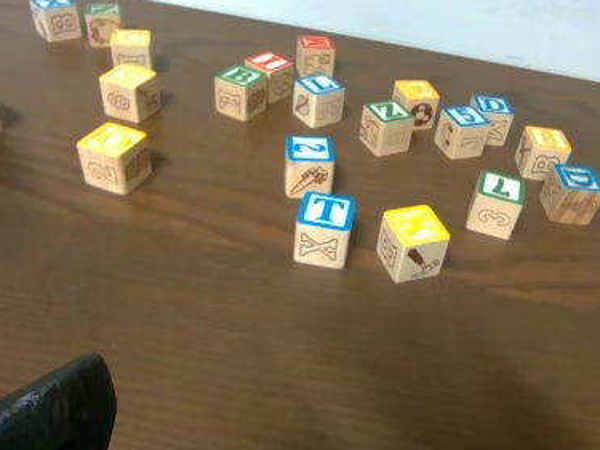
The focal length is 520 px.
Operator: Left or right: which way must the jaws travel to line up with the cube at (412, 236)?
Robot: Right.
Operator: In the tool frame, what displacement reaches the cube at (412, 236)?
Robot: Right by 0.022 m, down by 0.060 m and forward by 0.181 m.
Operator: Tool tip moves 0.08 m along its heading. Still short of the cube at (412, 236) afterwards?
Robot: Yes.
